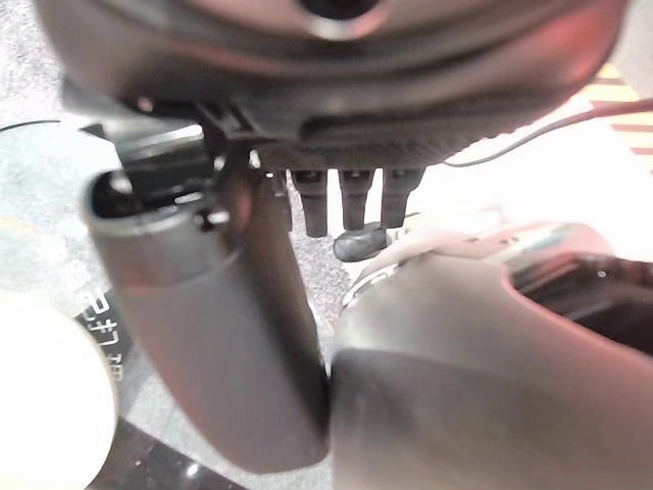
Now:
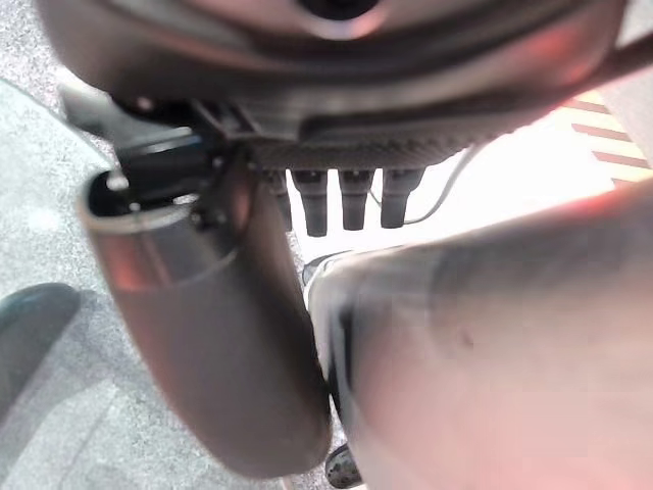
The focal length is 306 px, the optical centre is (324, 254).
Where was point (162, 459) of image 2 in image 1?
hidden
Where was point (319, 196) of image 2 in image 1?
on the gripper
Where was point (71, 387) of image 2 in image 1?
hidden
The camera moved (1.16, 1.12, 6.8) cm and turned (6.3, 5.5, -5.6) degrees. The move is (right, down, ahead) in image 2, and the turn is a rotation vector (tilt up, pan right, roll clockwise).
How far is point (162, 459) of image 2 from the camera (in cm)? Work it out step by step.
Same point in image 1: hidden, so can't triangulate
Estimated depth ≈ 53.3 cm
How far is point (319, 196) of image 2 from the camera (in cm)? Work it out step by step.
Same point in image 1: it moves with the camera, so can't triangulate
Estimated depth ≈ 14.0 cm
